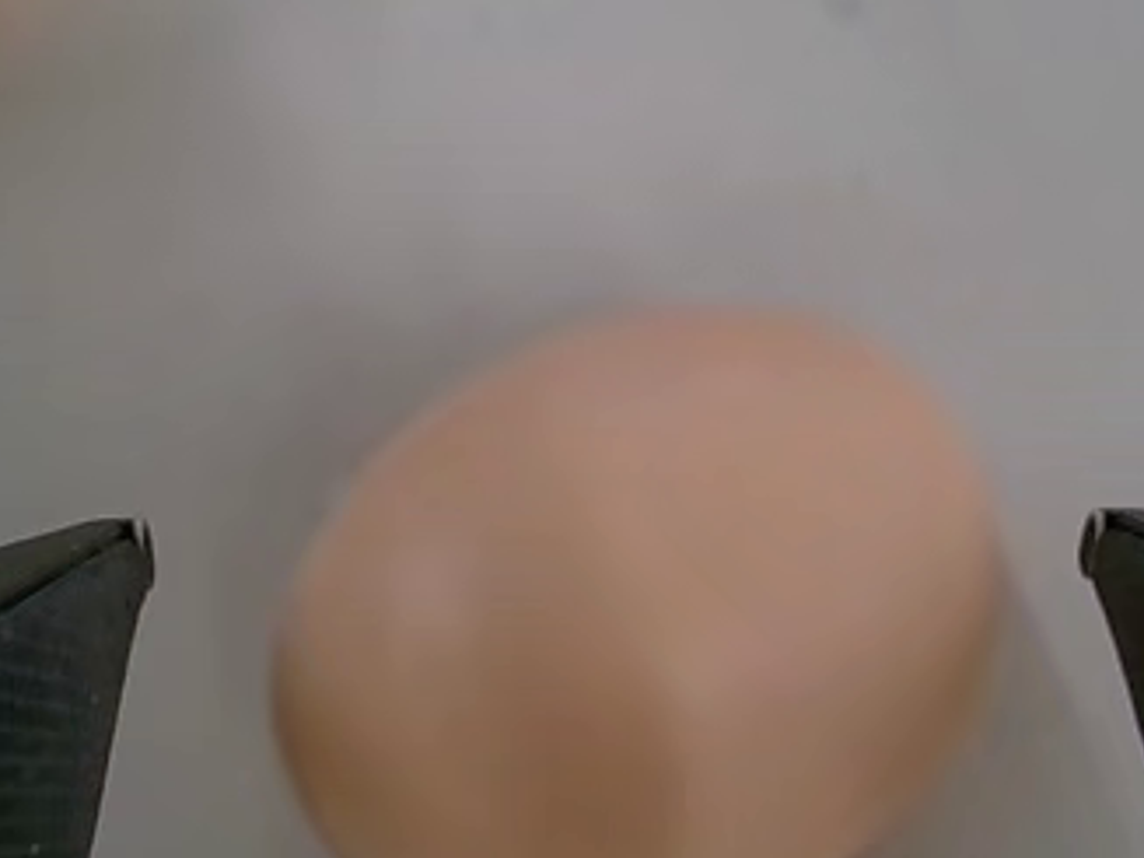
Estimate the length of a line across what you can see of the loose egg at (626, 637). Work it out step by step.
Physical size ≈ 5.7 cm
Opposite edges: (301, 800), (977, 462)
Apparent size = √((977 - 301)² + (800 - 462)²) = 756 px
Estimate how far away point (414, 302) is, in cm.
13.9
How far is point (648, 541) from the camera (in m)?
0.093
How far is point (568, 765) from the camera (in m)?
0.092
